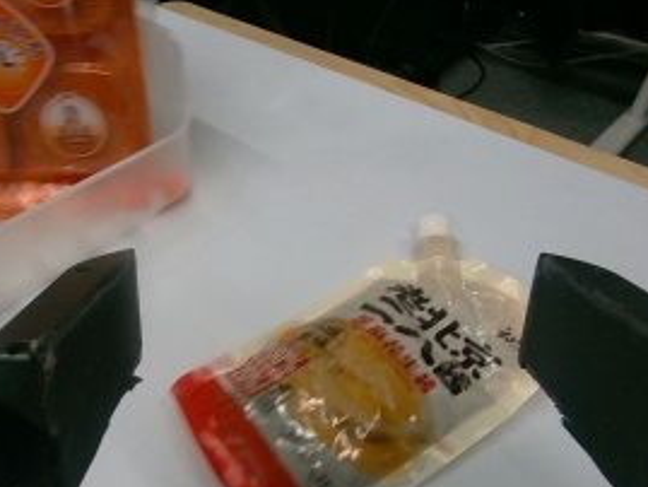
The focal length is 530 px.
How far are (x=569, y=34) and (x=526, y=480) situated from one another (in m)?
1.58

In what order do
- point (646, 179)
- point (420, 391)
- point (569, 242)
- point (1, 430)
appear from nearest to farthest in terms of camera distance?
1. point (1, 430)
2. point (420, 391)
3. point (569, 242)
4. point (646, 179)

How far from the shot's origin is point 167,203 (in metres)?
0.30

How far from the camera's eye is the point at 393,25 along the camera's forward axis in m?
1.49

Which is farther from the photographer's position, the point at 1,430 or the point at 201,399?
the point at 201,399

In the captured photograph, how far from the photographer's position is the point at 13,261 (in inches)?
9.38

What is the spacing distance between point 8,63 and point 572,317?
0.29 meters

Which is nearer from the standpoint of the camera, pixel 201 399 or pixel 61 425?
pixel 61 425

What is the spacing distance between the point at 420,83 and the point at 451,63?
189 mm

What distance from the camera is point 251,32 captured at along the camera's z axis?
1.737 feet

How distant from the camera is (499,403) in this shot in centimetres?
21.8

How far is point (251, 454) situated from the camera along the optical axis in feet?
0.60

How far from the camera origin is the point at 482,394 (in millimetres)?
220

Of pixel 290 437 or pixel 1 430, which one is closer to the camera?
pixel 1 430

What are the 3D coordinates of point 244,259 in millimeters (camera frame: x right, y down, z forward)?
(-44, 9, 284)

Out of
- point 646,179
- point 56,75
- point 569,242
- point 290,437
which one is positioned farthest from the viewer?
point 646,179

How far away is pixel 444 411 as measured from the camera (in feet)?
0.69

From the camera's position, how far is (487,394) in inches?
8.67

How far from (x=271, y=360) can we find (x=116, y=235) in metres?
0.13

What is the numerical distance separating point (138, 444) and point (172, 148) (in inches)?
6.06

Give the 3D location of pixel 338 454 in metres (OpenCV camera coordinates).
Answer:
(0.005, 0.077, 0.189)

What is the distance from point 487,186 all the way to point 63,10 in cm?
25.7

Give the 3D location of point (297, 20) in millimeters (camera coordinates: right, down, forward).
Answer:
(-81, -649, 1543)
